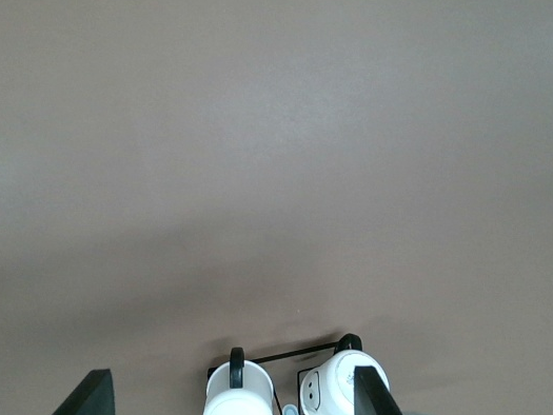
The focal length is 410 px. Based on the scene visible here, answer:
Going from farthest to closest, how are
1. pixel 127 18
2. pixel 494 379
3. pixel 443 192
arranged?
pixel 494 379 > pixel 443 192 > pixel 127 18

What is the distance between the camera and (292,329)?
61.9cm

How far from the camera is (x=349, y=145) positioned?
1.941 feet

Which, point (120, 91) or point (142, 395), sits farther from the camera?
point (142, 395)

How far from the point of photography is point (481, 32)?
1.919ft

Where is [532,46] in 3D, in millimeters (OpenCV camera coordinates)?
(360, -226, 593)

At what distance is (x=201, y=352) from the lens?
24.12 inches

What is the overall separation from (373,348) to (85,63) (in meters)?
0.589

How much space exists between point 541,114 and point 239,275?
499 mm

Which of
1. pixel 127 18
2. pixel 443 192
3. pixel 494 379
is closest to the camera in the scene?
pixel 127 18

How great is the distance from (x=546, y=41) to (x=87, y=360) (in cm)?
81.4

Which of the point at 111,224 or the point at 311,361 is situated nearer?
the point at 111,224

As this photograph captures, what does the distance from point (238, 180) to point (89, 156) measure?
212 millimetres

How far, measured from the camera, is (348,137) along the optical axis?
1.936 ft

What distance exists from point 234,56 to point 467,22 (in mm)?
326

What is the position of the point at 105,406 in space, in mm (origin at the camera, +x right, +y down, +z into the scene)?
(-60, 70, 138)

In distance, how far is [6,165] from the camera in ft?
1.825

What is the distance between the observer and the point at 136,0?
0.544 m

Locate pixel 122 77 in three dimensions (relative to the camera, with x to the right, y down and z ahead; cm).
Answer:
(-21.0, -17.7, 55.5)

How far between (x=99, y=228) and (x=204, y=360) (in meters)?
0.256

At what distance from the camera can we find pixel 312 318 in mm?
619

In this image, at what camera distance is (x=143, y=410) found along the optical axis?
0.616 meters

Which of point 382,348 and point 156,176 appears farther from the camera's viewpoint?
point 382,348
